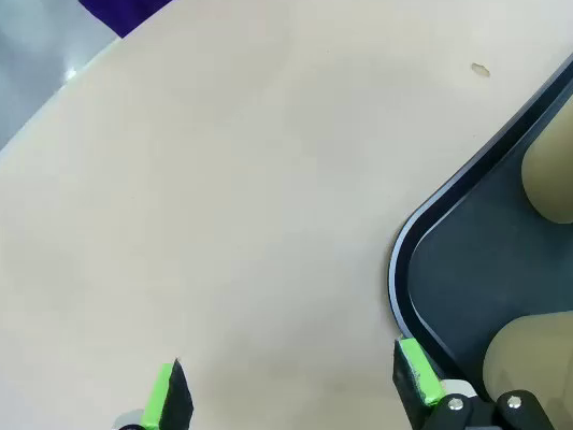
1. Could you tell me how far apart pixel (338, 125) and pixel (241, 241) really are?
9.9 cm
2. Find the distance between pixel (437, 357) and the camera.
21.3 cm
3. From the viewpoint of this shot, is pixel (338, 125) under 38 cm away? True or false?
true
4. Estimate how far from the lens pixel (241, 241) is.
24.4 cm
